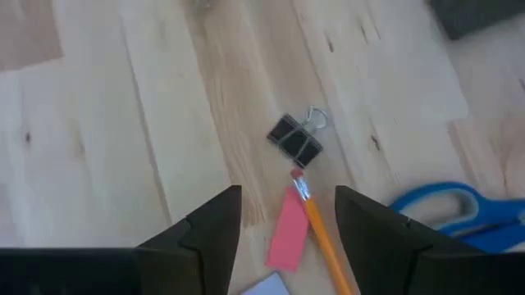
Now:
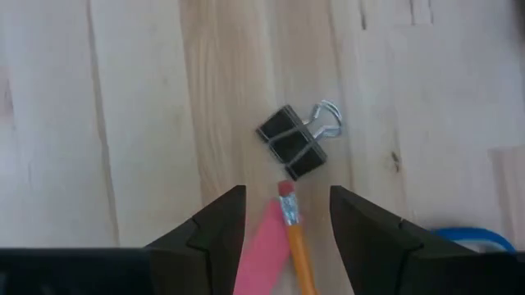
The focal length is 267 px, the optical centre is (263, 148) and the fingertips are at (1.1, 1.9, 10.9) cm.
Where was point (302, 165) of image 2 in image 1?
[305, 156]
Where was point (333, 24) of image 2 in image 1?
[309, 52]
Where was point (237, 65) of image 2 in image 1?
[245, 92]
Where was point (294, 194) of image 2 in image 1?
[304, 179]
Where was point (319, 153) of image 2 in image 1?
[316, 145]
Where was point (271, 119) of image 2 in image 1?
[277, 126]
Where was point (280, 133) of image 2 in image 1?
[285, 135]
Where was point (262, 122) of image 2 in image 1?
[271, 129]
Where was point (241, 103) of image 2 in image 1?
[252, 119]
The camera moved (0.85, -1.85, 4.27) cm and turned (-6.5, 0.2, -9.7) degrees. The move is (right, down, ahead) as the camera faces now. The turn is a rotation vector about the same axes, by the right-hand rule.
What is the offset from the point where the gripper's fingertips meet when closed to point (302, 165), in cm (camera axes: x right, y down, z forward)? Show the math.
Match in image 1: (305, 156)
Lens distortion: small
With the camera's turn undone = (305, 156) rotated by (6.5, -0.2, 9.7) degrees = (305, 133)
Parallax in y = 133 - 165 = -32 px
Pixels from centre = 133 - 148 = -15 px
Depth = (focal length × move down - pixels from centre × move ahead) / parallax = (267 × (-1.85) - (-15) × 4.27) / (-32) = (-493.95 - (-64.05)) / (-32) = -429.9 / (-32) = 13.4 cm
Right of the camera = (x - centre x) × depth / focal length = (302 - 263) × 13.4 / 267 = 2.0 cm
Down from the camera = (y - centre y) × depth / focal length = (165 - 148) × 13.4 / 267 = 0.9 cm
Offset = (right, down, depth) - fingertips = (2.0, 0.9, 13.4) - (1.1, 1.9, 10.9) = (0.9, -1.0, 2.5) cm
Between the fingers? no
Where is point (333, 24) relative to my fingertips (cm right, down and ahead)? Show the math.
Match in image 1: (309, 52)
Lens distortion: small
With the camera's turn undone = (309, 52) rotated by (6.5, -0.2, 9.7) degrees = (329, 26)
Parallax in x = 329 - 333 = -4 px, too small to triangulate
Estimated depth ≈ 13.7 cm
Right of the camera = (x - centre x) × depth / focal length = (333 - 263) × 13.7 / 267 = 3.6 cm
Down from the camera = (y - centre y) × depth / focal length = (24 - 148) × 13.7 / 267 = -6.4 cm
Offset = (right, down, depth) - fingertips = (3.6, -6.4, 13.7) - (1.1, 1.9, 10.9) = (2.5, -8.3, 2.8) cm
Between the fingers? no
